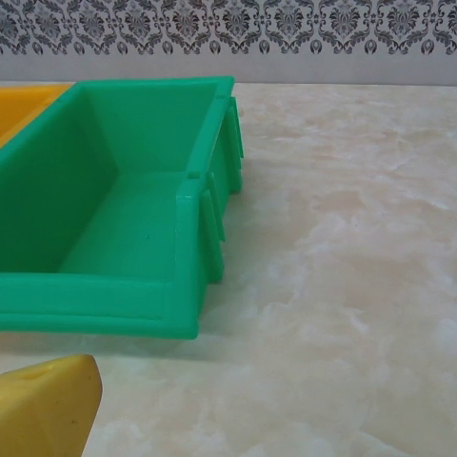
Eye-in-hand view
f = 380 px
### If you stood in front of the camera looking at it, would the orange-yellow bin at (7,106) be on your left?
no

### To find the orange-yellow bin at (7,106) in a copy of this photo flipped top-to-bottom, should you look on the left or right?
left

